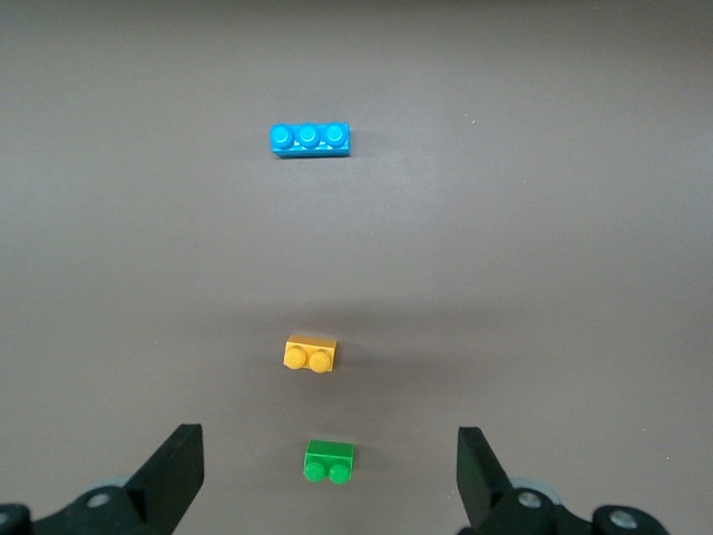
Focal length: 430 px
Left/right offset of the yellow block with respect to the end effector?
53 mm left
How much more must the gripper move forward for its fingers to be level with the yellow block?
About 379 mm
